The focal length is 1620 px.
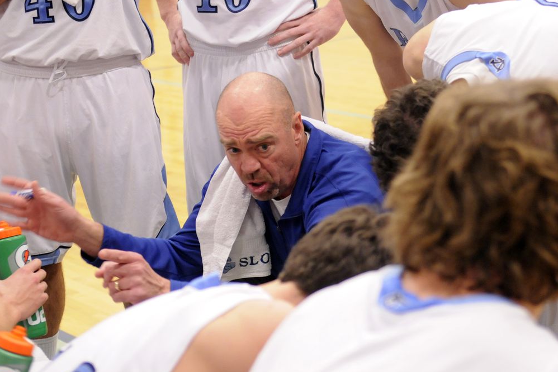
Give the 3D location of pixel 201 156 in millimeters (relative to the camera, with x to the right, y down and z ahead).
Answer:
(-293, -112, 6088)

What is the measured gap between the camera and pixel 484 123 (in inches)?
70.4

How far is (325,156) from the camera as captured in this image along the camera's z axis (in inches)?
174

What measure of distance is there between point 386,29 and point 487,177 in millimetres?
3730

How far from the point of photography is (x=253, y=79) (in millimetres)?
4534

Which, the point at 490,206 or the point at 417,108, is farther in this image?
the point at 417,108

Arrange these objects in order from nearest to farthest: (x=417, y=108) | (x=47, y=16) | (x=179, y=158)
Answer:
1. (x=417, y=108)
2. (x=47, y=16)
3. (x=179, y=158)

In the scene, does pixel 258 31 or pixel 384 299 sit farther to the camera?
pixel 258 31

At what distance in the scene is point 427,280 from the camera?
1935 mm

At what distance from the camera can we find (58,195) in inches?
221

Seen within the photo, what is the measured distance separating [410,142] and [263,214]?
103cm

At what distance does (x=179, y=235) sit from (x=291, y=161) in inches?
20.7

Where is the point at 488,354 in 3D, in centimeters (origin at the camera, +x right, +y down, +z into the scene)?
(22, 18, 170)

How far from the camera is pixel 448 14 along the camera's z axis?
374 centimetres

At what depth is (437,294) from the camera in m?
1.90

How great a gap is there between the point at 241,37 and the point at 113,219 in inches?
31.4

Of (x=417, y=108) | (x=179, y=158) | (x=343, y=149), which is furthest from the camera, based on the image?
(x=179, y=158)

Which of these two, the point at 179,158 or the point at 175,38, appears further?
the point at 179,158

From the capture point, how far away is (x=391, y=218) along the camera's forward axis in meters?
2.15

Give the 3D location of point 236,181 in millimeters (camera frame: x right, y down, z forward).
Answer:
(-121, -13, 4575)

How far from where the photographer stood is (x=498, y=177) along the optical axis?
69.0 inches

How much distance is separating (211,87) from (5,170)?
33.4 inches

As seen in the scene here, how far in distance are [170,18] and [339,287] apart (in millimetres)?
4404
